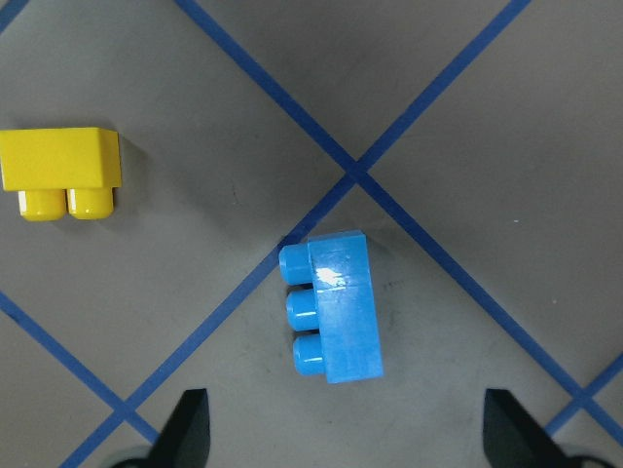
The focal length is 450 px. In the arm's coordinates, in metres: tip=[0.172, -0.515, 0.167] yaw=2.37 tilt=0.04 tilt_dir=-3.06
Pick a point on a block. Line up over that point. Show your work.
Block: pixel (336, 307)
Spot straight below the gripper: (329, 309)
Offset right in the image ≈ 0.004 m
Offset up in the image ≈ 0.001 m
Image right, in the arm's axes = (cos(yaw), sin(yaw)) = (cos(2.37), sin(2.37)) = (-0.717, 0.697)
Image up, in the arm's axes = (-sin(yaw), cos(yaw)) = (-0.697, -0.717)
Move = offset right × image right + offset up × image up = 0.004 × (-0.717, 0.697) + 0.001 × (-0.697, -0.717) = (-0.004, 0.002) m
Target = tip + move = (0.172, -0.515) + (-0.004, 0.002) = (0.168, -0.513) m
Length of the move = √((-0.004)² + 0.002²) = 0.004 m
Lined up already (within 0.02 m)? 0.004 < 0.02, so yes
